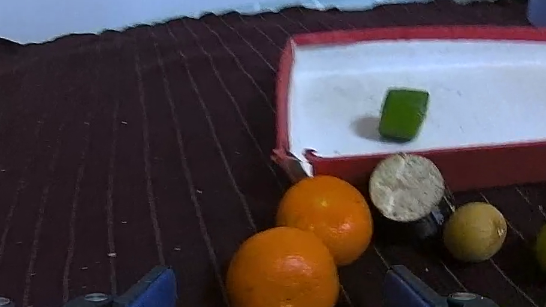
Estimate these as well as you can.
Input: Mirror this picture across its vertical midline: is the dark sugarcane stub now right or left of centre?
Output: Left.
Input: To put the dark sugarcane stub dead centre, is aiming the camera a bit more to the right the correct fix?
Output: Yes.
